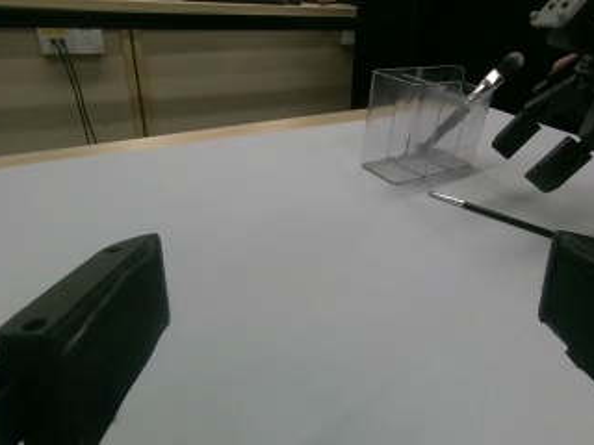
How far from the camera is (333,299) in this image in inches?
9.81

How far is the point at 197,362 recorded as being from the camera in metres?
0.20

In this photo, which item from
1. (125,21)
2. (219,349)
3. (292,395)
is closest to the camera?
(292,395)

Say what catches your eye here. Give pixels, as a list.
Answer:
- clear divided box (422,127)

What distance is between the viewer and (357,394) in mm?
193

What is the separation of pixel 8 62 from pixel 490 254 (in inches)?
55.70

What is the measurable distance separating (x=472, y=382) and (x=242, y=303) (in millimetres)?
133

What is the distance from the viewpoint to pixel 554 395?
0.20 m

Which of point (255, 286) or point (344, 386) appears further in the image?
point (255, 286)

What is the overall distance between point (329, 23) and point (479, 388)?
131.0cm

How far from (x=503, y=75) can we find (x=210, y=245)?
0.33 m

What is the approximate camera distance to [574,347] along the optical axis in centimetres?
8.2

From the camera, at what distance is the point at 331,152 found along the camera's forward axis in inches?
18.02

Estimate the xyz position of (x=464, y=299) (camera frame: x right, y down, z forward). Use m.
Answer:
(0.109, 0.050, 0.256)

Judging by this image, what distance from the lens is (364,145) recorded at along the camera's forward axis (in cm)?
41.8

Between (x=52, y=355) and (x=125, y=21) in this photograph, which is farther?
(x=125, y=21)

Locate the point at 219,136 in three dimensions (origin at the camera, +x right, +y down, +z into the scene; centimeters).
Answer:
(-10.3, -11.6, 54.6)

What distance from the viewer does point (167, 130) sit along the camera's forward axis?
1575 millimetres
